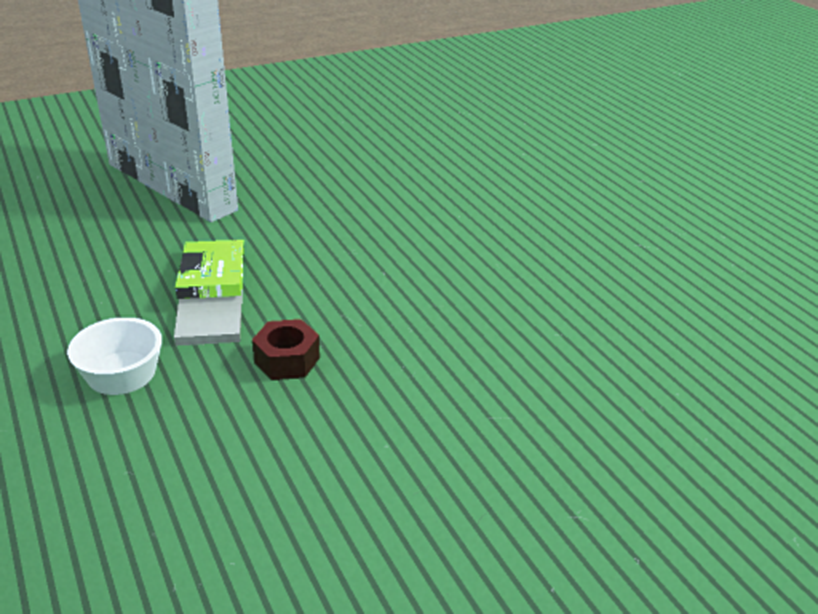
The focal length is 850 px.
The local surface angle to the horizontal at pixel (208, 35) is 90°.
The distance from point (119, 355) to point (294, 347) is 12.1 centimeters.
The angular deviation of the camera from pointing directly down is 54°.
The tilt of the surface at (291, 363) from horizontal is 89°.
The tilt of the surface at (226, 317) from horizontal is 0°.
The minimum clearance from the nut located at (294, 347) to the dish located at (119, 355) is 5.7 centimeters.
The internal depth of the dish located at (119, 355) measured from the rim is 2.1 centimeters.
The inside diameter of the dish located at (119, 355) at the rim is 5.1 centimeters.
